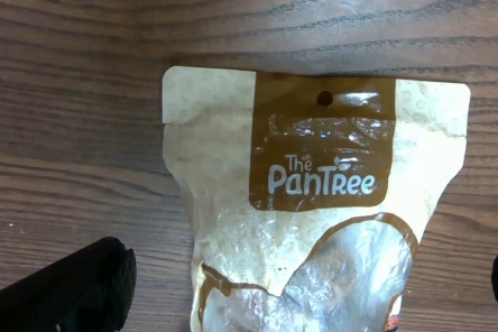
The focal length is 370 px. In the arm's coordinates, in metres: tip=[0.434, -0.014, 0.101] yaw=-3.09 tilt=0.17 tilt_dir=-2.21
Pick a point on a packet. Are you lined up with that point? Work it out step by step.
Packet: pixel (314, 162)
Where the gripper would land: (281, 147)
Offset right in the picture ≈ 0.016 m
Offset up in the picture ≈ -0.008 m
Picture right, in the arm's axes = (cos(yaw), sin(yaw)) = (cos(-3.09), sin(-3.09)) = (-0.999, -0.052)
Picture up, in the arm's axes = (-sin(yaw), cos(yaw)) = (0.052, -0.999)
Move = offset right × picture right + offset up × picture up = 0.016 × (-0.999, -0.052) + (-0.008) × (0.052, -0.999) = (-0.016, 0.007) m
New position = tip + move = (0.434, -0.014) + (-0.016, 0.007) = (0.418, -0.007) m
Distance to move = √((-0.016)² + 0.007²) = 0.017 m
Lined up (within 0.02 m)? 0.017 < 0.02, so yes
